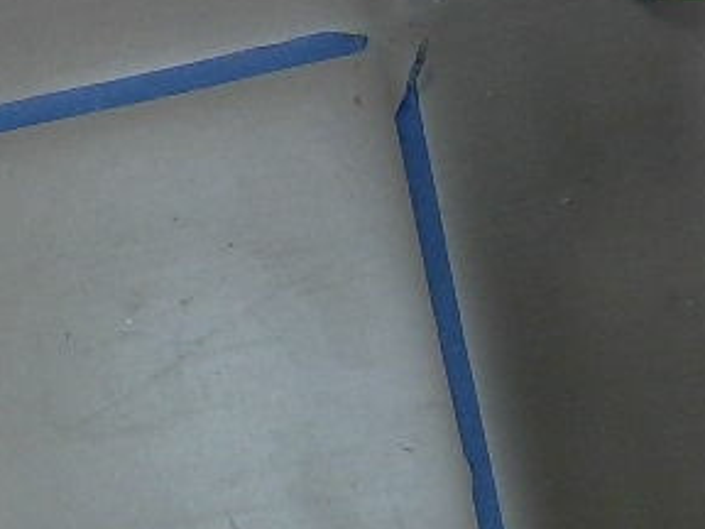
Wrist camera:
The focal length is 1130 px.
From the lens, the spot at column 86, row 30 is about 17.5 in away.
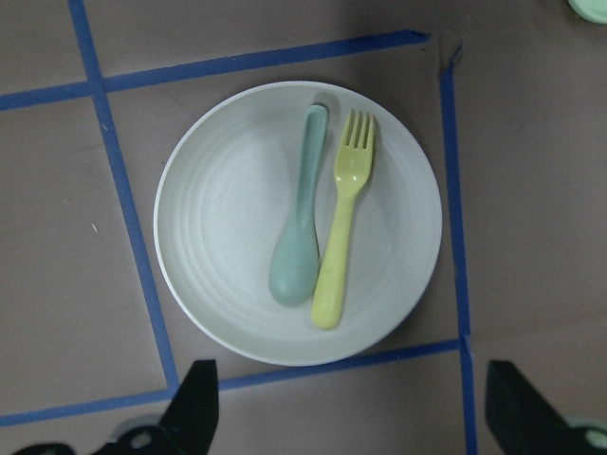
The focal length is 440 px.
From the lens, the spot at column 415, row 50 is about 12.2 in away.
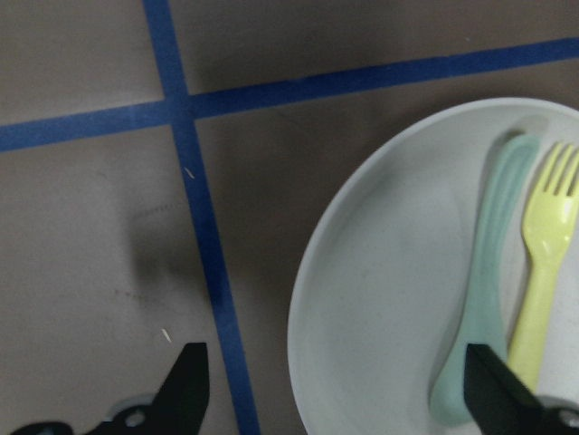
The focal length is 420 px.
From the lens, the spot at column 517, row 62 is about 8.1 in away.
